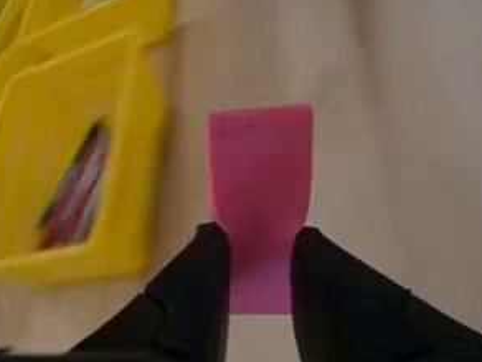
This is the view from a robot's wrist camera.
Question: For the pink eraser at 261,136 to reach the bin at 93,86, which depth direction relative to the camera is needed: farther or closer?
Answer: farther

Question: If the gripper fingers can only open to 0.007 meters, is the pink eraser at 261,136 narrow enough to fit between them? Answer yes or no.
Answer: No.

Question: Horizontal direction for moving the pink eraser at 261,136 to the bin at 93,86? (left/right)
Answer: left

